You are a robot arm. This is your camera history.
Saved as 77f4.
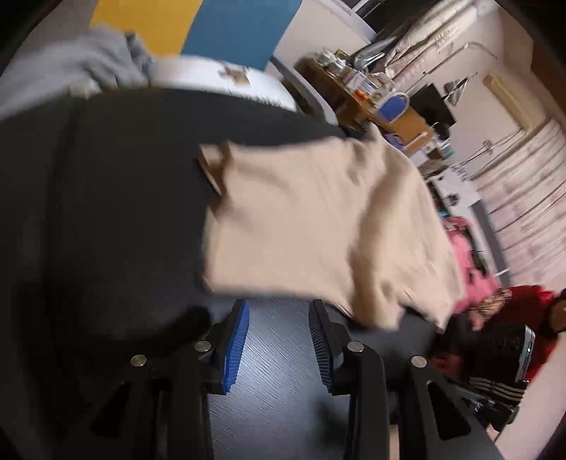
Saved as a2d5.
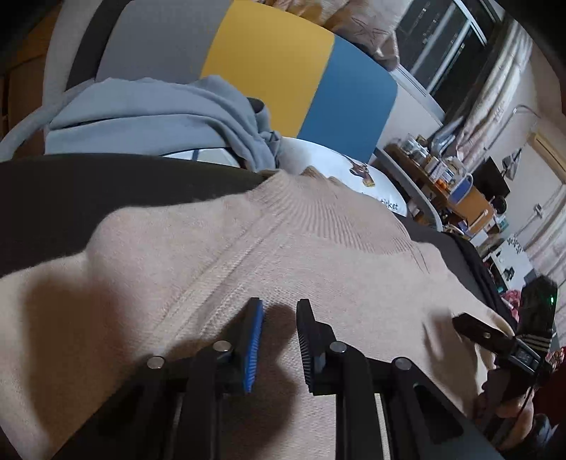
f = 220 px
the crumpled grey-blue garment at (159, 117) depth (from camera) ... 13.4 in
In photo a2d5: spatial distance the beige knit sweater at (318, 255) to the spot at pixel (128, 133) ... 16.1 in
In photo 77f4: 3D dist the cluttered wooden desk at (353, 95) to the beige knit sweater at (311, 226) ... 42.9 in
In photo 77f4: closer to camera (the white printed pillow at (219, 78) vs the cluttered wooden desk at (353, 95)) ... the white printed pillow
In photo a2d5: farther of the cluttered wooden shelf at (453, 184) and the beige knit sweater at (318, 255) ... the cluttered wooden shelf
